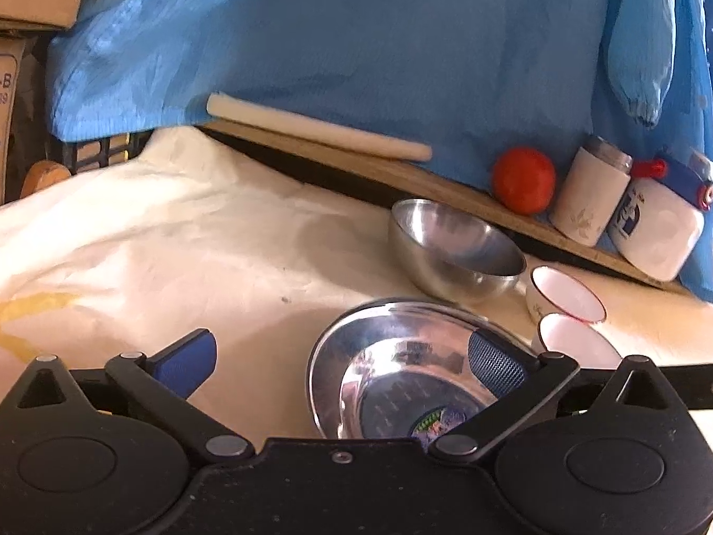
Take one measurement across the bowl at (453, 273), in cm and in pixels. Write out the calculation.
Actual size ≈ 10.9 cm
Opposite edges: (388, 230), (517, 280)
Size in the image = √((517 - 388)² + (280 - 230)²) = 138 px
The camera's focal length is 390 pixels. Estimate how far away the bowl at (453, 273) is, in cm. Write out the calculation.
Depth = focal length × actual size / size in the image = 390 × 10.9 / 138 = 30.8 cm
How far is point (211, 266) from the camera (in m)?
0.264
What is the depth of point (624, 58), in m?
0.275
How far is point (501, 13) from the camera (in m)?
0.345
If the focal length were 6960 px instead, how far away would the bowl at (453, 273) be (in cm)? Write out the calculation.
Depth = focal length × actual size / size in the image = 6960 × 10.9 / 138 = 549.7 cm
